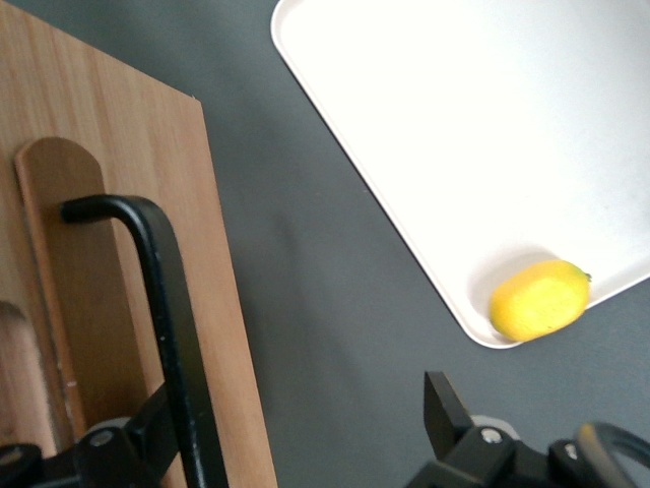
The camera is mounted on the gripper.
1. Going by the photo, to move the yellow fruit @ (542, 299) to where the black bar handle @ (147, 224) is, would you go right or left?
left
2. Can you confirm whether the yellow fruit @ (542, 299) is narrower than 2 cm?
no
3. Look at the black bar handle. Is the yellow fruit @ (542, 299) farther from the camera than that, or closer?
farther
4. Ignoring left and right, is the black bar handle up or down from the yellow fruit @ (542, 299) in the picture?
up
